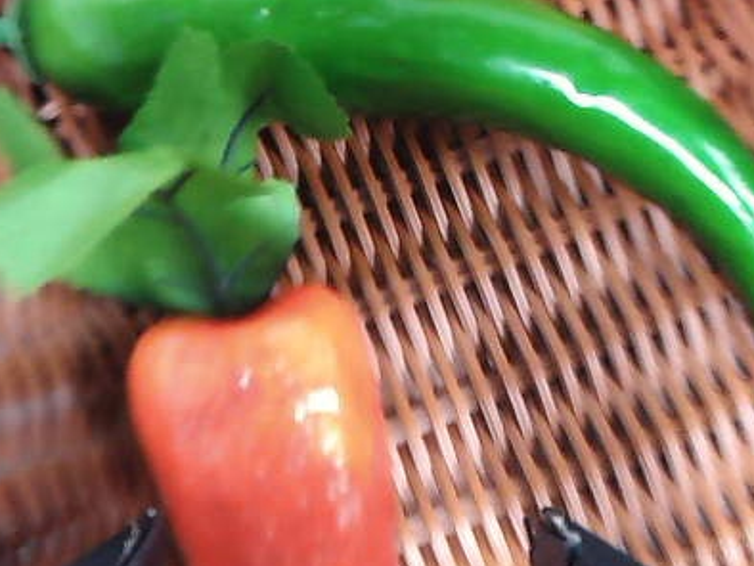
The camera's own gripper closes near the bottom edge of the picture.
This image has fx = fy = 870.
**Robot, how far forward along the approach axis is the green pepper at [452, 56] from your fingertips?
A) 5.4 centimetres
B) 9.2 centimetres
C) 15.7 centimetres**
A

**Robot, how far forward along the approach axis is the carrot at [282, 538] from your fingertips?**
0.7 centimetres

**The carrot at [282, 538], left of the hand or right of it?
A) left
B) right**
A

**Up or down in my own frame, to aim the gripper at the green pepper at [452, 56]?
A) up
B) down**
A

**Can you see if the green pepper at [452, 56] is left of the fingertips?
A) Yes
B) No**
B

